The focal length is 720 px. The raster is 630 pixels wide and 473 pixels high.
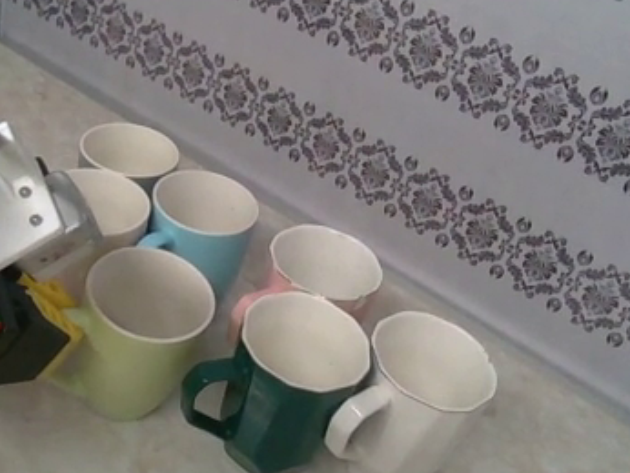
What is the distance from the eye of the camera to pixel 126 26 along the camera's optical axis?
0.816 meters

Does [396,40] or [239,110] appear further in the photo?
[239,110]

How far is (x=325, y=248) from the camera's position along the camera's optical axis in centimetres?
54.3

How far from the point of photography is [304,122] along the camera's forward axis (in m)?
0.747

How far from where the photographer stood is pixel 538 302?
692mm

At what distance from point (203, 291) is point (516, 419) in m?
0.297

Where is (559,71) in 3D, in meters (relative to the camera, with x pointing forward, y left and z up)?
(0.608, -0.200, 0.136)

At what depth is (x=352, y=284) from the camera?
529 millimetres

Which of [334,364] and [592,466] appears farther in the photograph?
[592,466]

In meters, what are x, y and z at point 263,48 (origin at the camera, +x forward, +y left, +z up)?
(0.738, 0.054, 0.194)

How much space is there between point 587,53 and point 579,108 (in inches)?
1.74

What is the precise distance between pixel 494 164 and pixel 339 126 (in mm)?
158

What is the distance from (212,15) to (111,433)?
1.514 ft

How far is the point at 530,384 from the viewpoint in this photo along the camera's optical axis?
0.650 metres

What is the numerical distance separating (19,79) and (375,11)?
429mm

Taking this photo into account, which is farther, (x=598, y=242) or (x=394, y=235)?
(x=394, y=235)

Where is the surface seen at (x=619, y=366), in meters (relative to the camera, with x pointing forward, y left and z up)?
(0.675, -0.277, -0.119)

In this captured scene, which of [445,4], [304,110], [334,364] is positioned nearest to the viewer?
[334,364]

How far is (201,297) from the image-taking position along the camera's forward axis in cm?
47.9

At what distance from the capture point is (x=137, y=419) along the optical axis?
0.493 metres

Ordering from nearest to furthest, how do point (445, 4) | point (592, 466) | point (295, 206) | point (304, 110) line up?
point (592, 466), point (445, 4), point (304, 110), point (295, 206)

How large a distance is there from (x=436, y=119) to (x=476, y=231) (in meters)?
0.114

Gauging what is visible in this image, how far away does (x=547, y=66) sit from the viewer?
611mm
